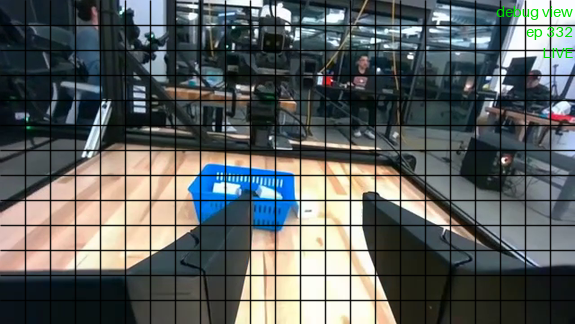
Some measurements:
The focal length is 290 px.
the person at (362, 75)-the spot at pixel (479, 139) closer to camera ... The spot at pixel (479, 139).
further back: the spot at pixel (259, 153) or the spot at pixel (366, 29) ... The spot at pixel (366, 29).
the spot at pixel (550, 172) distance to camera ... 2.9 m.
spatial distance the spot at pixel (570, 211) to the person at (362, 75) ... 2.8 m.
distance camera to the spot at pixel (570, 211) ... 2.7 m.
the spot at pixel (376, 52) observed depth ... 4.6 m.
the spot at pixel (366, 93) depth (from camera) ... 4.1 m.
